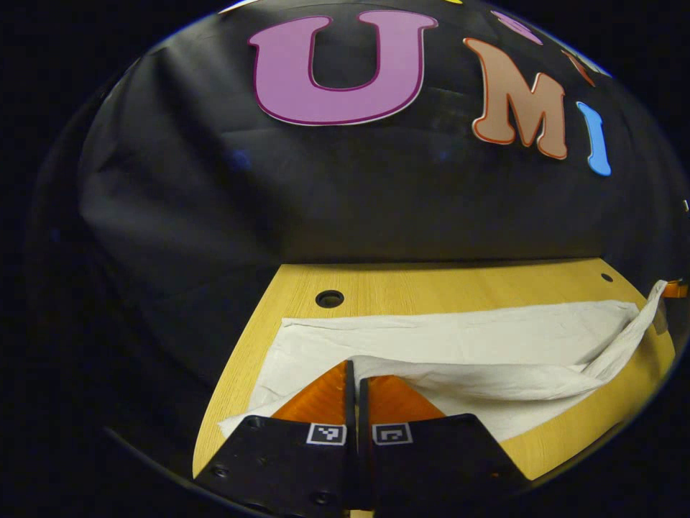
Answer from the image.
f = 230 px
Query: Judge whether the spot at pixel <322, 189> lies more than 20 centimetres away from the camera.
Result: yes
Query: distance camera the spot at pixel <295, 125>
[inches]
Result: approximately 11.9 inches
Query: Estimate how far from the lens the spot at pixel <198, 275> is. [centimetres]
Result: approximately 42.6 centimetres
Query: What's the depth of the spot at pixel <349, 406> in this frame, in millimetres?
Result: approximately 85 millimetres
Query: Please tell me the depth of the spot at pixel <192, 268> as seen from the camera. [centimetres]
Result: approximately 41.4 centimetres
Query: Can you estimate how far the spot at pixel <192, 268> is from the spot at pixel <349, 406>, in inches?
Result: approximately 18.4 inches
